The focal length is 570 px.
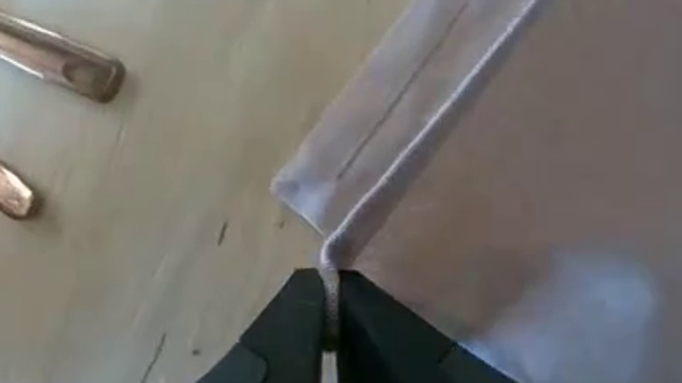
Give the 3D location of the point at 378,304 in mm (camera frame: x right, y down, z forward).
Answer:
(6, 18, 91)

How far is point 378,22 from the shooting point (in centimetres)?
17.1

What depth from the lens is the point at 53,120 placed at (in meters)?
0.17

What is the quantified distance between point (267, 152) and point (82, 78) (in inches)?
2.61

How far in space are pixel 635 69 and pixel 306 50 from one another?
88 mm

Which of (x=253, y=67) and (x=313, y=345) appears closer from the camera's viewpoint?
(x=313, y=345)

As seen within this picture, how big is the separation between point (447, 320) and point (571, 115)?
0.06m

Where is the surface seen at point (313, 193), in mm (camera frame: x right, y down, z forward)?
(-8, 1, 163)

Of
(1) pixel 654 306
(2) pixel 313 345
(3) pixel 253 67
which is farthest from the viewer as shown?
(3) pixel 253 67

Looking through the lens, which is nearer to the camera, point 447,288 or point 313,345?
point 313,345

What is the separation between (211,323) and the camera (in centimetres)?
16.2

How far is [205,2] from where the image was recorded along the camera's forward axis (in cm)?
17.6

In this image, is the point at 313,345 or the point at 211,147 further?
the point at 211,147

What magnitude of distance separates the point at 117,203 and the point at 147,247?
0.02 metres

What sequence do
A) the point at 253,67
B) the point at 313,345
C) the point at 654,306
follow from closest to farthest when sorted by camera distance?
1. the point at 313,345
2. the point at 654,306
3. the point at 253,67

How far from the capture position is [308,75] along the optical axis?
0.558ft

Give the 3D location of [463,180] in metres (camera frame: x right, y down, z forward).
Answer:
(0.032, -0.003, 0.160)

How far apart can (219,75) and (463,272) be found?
0.299 ft

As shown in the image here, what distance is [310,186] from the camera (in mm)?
163

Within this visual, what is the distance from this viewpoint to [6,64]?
0.583 feet

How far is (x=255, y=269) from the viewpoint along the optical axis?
163 millimetres

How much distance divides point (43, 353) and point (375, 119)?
12.2cm

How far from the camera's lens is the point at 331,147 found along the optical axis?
0.16 meters
